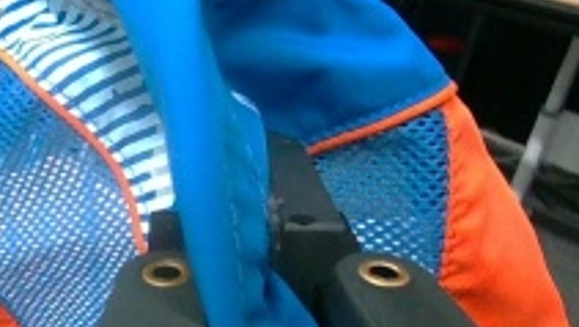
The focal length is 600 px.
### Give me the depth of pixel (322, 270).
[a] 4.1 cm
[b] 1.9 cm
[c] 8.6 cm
[c] 8.6 cm

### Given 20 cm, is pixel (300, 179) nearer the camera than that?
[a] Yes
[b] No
[a] Yes

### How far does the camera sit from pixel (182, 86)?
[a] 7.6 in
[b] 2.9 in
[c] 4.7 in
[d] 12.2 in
[b] 2.9 in

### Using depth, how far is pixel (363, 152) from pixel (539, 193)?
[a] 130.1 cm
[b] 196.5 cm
[b] 196.5 cm

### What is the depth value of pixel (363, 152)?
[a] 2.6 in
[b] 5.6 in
[b] 5.6 in

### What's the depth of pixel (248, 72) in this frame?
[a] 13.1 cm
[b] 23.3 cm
[a] 13.1 cm

